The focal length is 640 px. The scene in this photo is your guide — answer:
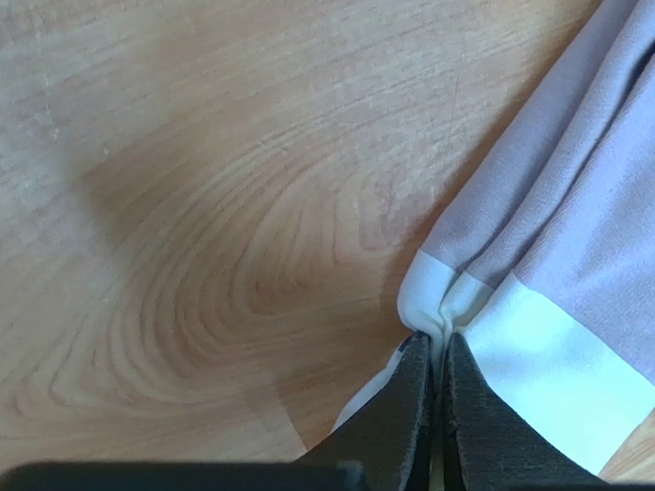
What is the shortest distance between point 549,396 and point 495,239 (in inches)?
1.76

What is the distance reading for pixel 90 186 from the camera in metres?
0.13

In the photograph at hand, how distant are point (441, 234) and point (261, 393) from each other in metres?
0.05

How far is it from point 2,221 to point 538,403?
0.12 metres

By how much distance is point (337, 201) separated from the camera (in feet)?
0.45

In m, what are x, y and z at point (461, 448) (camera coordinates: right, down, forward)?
(0.017, 0.026, 0.081)

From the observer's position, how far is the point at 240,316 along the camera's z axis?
140mm

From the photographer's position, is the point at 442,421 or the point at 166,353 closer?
the point at 442,421

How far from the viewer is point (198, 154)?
12.8 centimetres

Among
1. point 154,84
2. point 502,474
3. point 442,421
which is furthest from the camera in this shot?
point 154,84

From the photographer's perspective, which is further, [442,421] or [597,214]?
[597,214]

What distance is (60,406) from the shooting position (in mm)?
138

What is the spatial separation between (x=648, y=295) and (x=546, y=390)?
0.113 feet

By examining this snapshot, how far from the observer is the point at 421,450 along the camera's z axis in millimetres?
82

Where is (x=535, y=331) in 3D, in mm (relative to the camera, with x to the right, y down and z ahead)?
(50, 20, 147)

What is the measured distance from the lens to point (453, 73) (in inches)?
5.21

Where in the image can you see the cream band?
[551,372]

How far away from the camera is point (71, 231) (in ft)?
0.42
